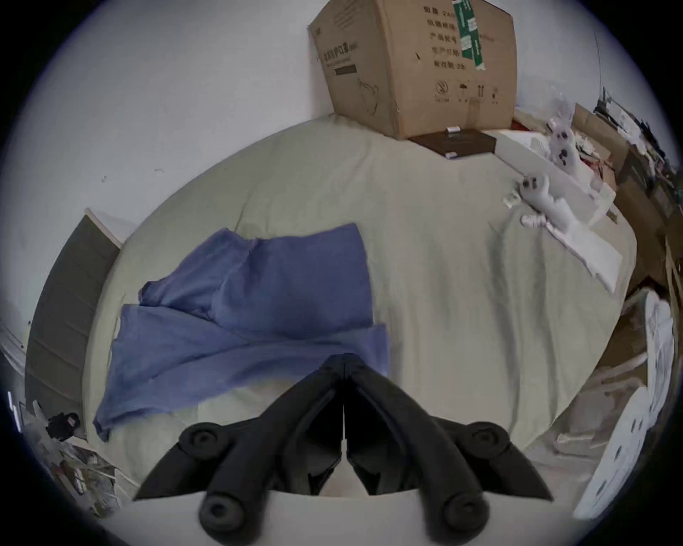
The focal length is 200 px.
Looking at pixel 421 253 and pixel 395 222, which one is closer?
pixel 421 253

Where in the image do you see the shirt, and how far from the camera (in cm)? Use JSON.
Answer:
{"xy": [240, 314], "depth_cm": 22.7}

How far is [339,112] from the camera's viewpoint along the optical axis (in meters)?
0.73

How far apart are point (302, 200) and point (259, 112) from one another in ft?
2.50

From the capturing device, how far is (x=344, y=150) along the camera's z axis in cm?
44.4

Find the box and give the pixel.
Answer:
[417, 62]

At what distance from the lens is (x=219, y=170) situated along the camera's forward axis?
0.65 m

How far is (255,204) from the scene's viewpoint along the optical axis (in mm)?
383

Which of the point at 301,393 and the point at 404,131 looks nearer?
the point at 301,393

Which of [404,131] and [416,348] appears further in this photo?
[404,131]

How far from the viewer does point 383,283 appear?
220 mm

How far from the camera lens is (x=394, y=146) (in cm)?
41.4

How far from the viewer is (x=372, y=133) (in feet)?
1.62

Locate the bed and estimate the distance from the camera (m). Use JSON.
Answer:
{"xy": [444, 258], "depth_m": 0.219}

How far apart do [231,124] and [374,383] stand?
3.555 ft

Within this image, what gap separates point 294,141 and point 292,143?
0.01 m

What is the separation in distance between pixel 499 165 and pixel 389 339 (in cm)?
44.1

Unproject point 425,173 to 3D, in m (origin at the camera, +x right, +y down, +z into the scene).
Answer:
(0.156, -0.184, 0.324)

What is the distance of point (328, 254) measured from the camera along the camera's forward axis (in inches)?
10.17

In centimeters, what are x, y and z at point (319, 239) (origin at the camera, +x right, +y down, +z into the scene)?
(-3.0, -4.7, 27.7)
